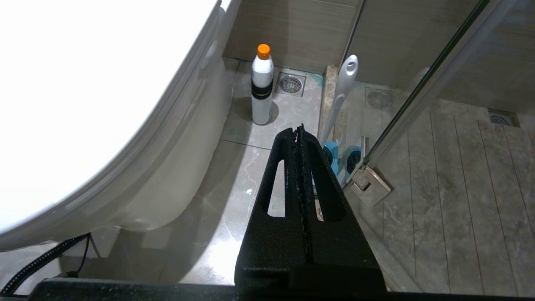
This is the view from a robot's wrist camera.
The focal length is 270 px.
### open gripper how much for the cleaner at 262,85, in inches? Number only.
2.3

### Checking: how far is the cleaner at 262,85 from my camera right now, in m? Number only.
0.725

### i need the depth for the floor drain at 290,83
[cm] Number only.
94.9

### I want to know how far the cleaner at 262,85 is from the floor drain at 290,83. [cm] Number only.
25.1

